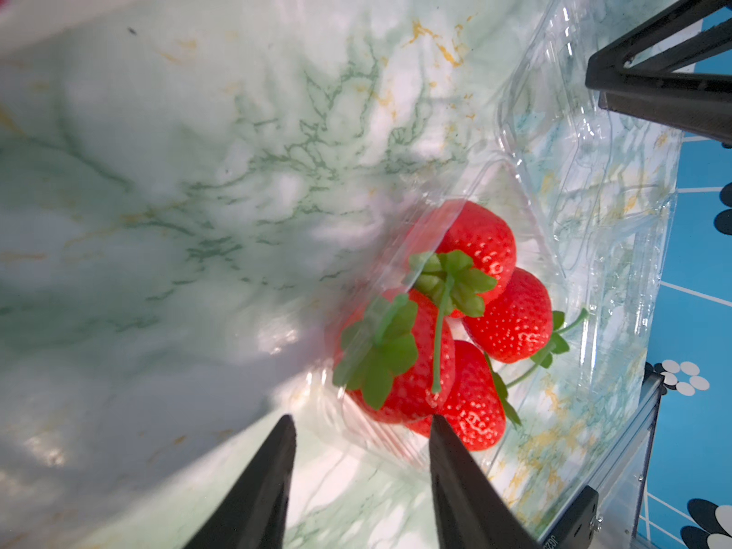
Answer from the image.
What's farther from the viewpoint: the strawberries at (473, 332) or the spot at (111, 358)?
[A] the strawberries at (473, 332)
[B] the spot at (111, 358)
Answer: A
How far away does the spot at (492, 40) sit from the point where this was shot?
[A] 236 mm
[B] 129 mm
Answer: B
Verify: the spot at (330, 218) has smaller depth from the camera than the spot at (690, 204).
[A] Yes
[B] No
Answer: A
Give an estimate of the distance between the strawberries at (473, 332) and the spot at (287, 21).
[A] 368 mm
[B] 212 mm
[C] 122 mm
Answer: C
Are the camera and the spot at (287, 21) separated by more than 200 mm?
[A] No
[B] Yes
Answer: A
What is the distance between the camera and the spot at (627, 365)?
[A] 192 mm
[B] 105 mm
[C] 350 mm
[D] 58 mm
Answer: C
